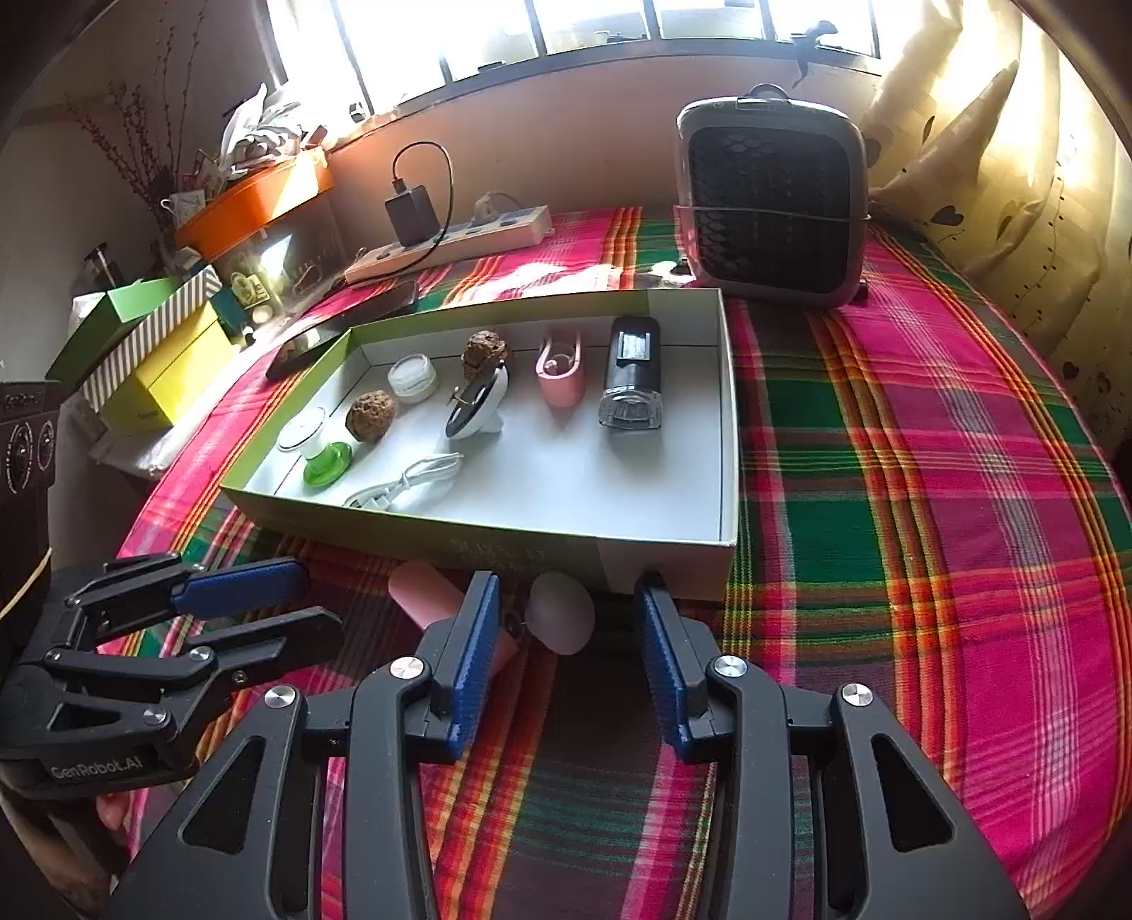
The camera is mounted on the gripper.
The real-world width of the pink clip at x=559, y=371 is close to 2.3 cm.
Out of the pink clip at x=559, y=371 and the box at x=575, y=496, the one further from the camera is the pink clip.
